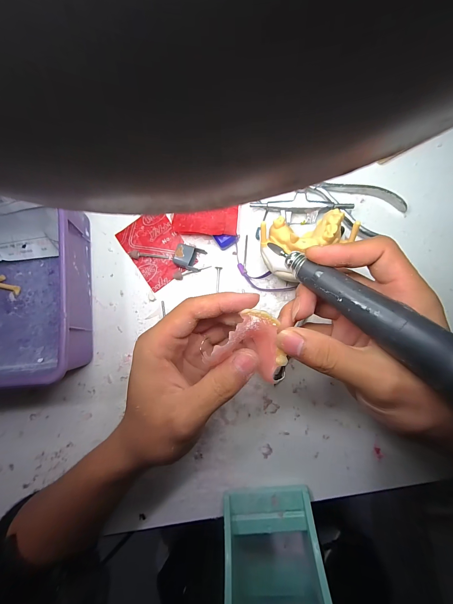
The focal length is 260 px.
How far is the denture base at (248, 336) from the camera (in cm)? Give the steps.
Edge pixels: (215, 345), (286, 365)
True size ≈ 4.7 cm
Apparent size = √((286 - 215)² + (365 - 345)²) = 74 px
Depth = focal length · true size / apparent size = 260 · 4.7 / 74 = 16.5 cm
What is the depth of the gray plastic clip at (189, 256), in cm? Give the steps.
Edge pixels: (171, 258), (199, 270)
True size ≈ 3.2 cm
Apparent size = √((199 - 171)² + (270 - 258)²) = 30 px
Depth = focal length · true size / apparent size = 260 · 3.2 / 30 = 27.7 cm
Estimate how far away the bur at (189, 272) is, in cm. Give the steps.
Edge pixels: (175, 280), (211, 265)
True size ≈ 4.1 cm
Apparent size = √((211 - 175)² + (280 - 265)²) = 39 px
Depth = focal length · true size / apparent size = 260 · 4.1 / 39 = 27.3 cm
